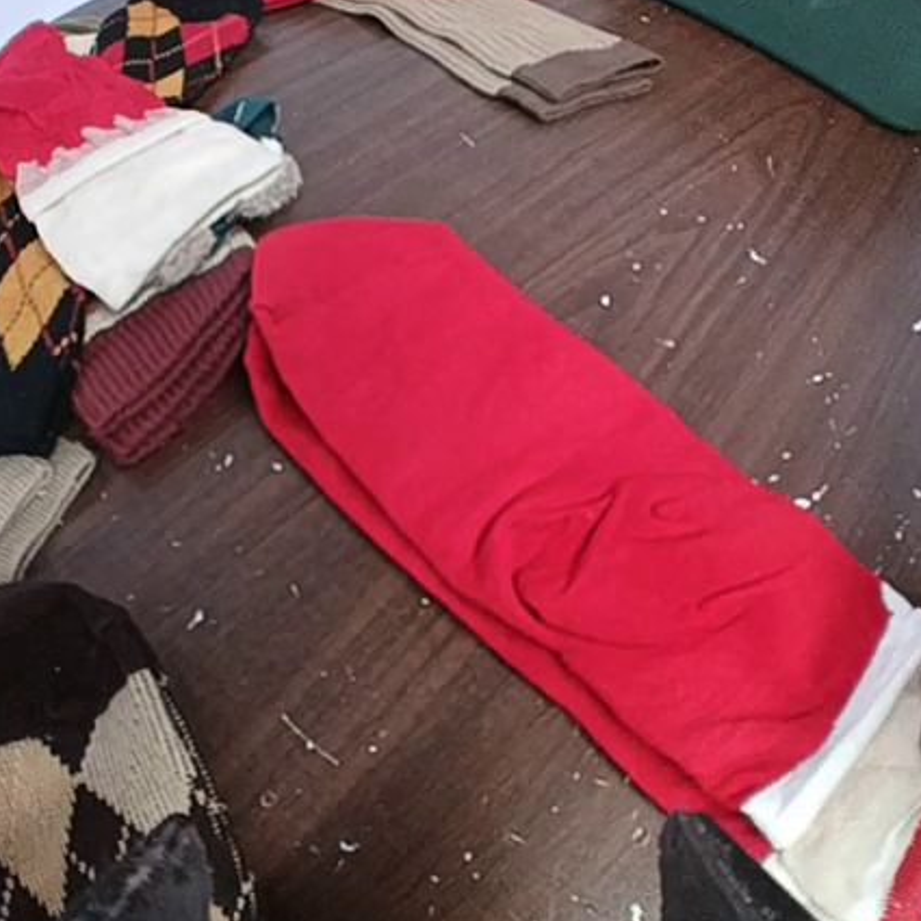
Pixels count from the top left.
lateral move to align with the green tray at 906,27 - Right 213 millimetres.
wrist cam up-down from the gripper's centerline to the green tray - Up 174 millimetres.
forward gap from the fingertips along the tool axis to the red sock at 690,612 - 78 millimetres.
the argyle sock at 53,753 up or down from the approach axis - Down.
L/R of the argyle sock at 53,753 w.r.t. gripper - Left.
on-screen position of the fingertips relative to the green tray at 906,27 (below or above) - Below.
